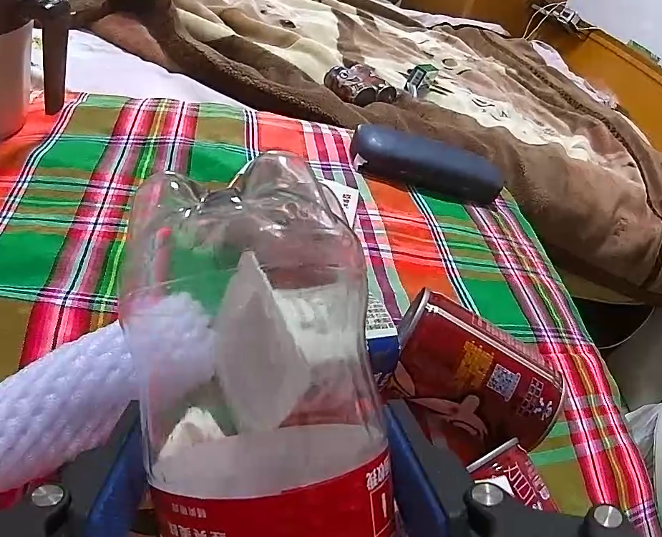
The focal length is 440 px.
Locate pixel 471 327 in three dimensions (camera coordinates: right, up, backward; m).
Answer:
(0.063, -0.025, -0.187)

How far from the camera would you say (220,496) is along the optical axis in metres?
0.070

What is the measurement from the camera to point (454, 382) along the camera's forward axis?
180 millimetres

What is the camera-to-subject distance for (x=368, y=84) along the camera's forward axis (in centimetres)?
69.5

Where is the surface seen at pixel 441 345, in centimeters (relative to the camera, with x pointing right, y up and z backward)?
(4.8, -3.2, -18.1)

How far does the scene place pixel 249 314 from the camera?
0.256ft

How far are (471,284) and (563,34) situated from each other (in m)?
2.086

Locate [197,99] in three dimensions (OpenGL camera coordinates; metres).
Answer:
(-0.164, 0.219, -0.514)

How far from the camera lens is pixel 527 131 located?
2.946 ft

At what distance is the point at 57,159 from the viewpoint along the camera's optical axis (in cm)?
25.7

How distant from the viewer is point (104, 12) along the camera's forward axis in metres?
0.605

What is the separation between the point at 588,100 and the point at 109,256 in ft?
5.060

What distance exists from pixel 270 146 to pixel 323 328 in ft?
0.941

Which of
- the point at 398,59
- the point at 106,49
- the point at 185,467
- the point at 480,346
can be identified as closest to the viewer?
the point at 185,467

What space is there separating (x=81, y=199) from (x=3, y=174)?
0.231 feet

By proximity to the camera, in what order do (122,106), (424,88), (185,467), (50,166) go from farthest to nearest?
(424,88), (122,106), (50,166), (185,467)

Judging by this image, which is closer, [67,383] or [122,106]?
[67,383]

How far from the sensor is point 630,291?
2.839 ft

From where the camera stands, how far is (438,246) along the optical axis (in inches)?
12.29

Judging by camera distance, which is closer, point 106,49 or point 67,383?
point 67,383

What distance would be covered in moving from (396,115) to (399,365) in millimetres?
540

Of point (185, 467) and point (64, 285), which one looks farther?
point (64, 285)
